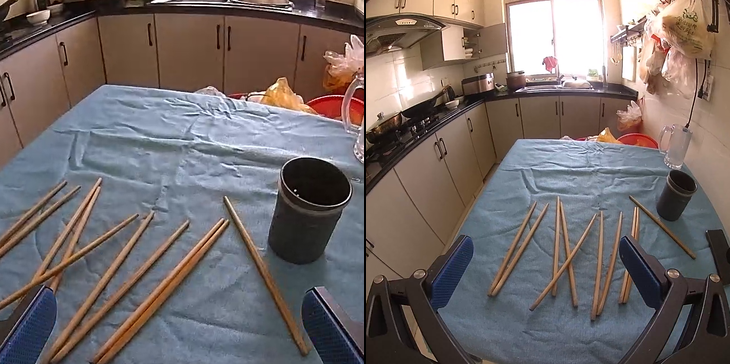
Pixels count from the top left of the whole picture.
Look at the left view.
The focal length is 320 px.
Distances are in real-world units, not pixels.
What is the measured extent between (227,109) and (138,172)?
26.3 centimetres

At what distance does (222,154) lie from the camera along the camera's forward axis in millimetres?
514

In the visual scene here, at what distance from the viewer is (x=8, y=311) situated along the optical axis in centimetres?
29.8

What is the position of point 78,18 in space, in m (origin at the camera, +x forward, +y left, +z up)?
(1.426, 0.535, 0.862)

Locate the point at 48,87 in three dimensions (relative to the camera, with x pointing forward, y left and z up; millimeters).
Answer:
(1371, 637, 460)

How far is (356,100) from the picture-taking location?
88.3 cm

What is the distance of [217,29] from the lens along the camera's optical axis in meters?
1.44

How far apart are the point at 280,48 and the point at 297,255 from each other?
1.32 metres

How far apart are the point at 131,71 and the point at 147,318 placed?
1.67 meters

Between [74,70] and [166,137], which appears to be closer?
[166,137]

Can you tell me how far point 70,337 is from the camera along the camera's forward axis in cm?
28.1

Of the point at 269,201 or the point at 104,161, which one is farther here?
the point at 104,161

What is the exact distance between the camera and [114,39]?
164.1 centimetres

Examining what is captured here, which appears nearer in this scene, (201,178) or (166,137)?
(201,178)

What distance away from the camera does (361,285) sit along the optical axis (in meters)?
0.32

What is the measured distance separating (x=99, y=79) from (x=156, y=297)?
1.71 metres

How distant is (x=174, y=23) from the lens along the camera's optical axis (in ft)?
4.86
